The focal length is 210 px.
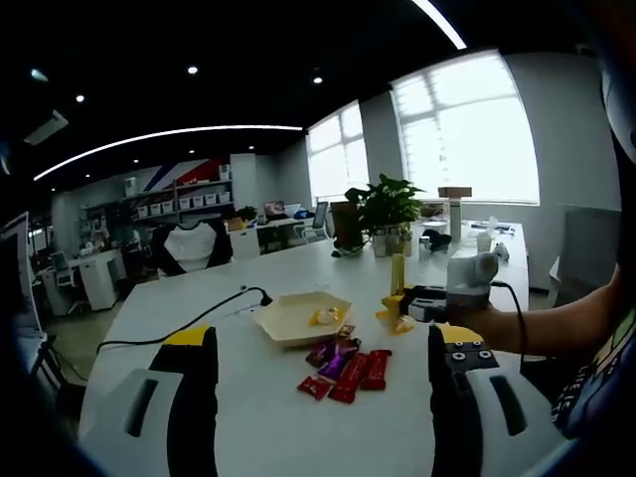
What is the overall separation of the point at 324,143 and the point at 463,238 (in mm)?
3314

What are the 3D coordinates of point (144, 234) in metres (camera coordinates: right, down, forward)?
(-3.953, -0.046, 3.339)

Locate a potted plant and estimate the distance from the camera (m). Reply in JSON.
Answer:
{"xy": [386, 208], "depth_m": 0.899}

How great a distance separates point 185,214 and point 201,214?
38.6 cm

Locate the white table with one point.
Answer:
[267, 416]

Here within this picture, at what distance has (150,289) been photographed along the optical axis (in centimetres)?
65.0

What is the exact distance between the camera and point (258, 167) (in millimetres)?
4942

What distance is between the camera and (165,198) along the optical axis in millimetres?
3733

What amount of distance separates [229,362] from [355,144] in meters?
3.32

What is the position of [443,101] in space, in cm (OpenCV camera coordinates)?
(139.1, -155.8, 175.1)

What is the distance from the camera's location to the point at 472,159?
1.72 metres

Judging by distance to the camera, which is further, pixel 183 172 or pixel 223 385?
pixel 183 172

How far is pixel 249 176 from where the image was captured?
15.478 feet

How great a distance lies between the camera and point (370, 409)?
7.83 inches

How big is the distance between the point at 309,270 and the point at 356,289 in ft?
0.85

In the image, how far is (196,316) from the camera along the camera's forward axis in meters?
0.47

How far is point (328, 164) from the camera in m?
3.70

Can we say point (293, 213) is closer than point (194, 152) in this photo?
Yes

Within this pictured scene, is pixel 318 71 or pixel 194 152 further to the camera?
pixel 194 152
